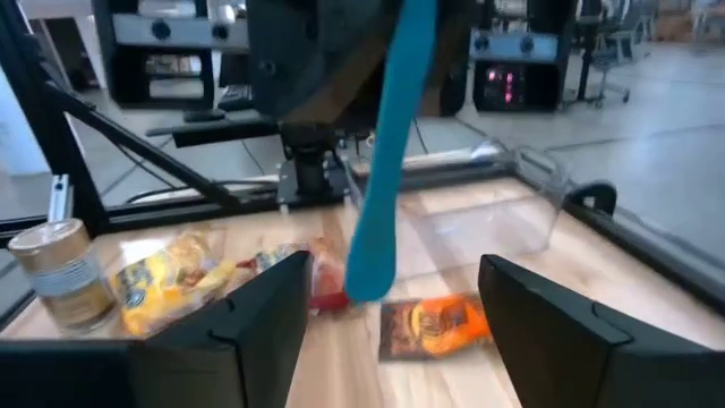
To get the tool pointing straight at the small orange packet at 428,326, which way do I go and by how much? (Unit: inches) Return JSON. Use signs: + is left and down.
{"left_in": -2.1, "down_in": 7.1}
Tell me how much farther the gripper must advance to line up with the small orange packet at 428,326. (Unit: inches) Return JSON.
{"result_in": 7.7}
